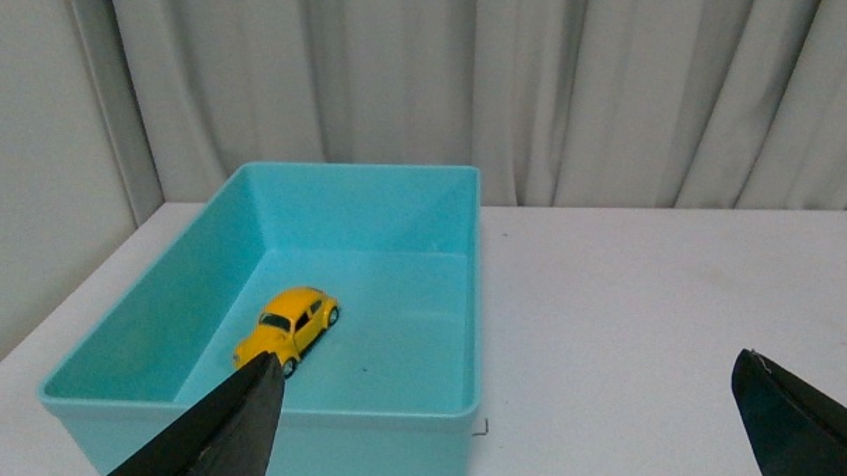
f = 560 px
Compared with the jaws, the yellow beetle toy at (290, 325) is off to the left.
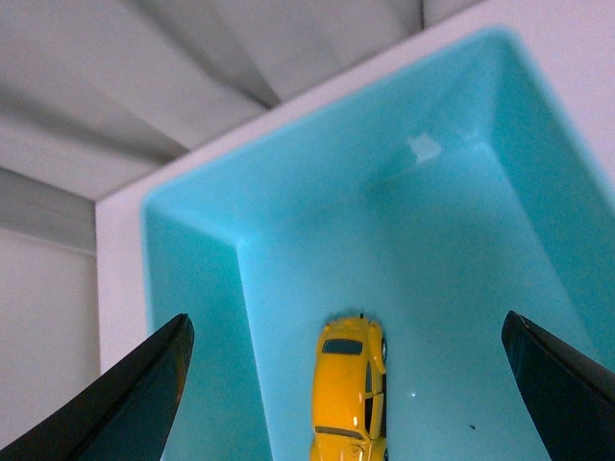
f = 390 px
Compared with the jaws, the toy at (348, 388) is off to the right.
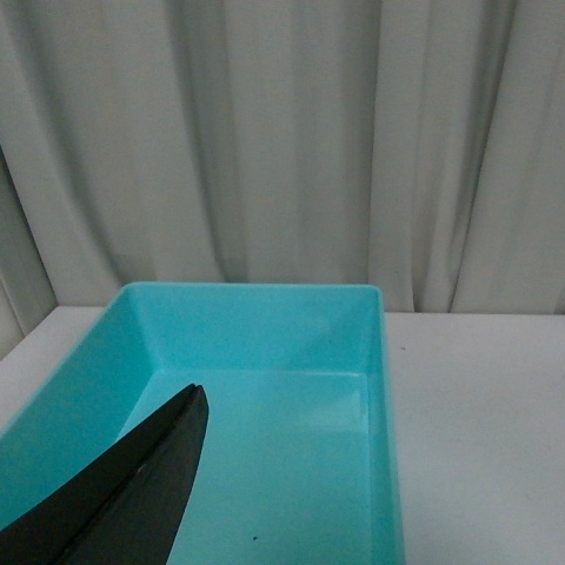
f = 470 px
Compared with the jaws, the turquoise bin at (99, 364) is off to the left.
